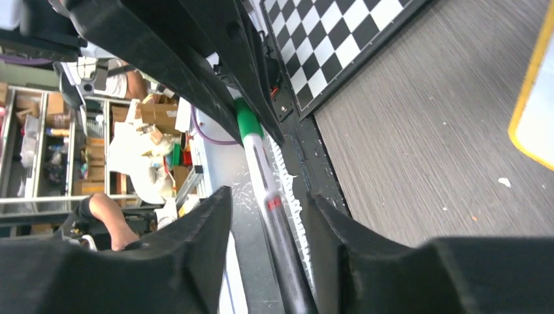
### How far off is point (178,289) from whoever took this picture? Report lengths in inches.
2.6 in.

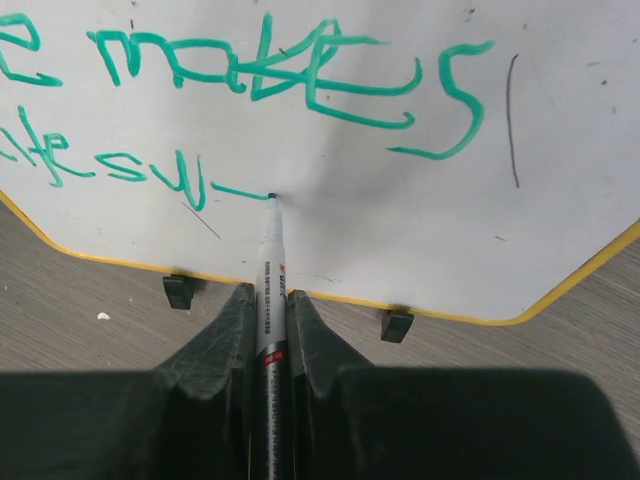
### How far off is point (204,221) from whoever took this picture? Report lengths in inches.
8.4 in.

